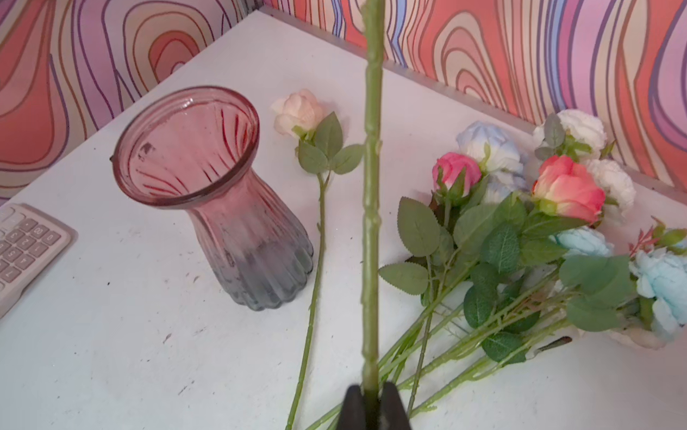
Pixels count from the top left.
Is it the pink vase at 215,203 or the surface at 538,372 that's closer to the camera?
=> pink vase at 215,203
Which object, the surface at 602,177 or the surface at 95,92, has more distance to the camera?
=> surface at 95,92
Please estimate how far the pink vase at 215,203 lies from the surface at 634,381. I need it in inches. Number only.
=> 16.1
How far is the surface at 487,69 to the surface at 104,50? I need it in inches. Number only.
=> 23.6
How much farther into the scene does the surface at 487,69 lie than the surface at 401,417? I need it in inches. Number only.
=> 17.1
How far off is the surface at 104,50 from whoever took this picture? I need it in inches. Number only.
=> 23.5
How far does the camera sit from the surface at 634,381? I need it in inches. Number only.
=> 13.4
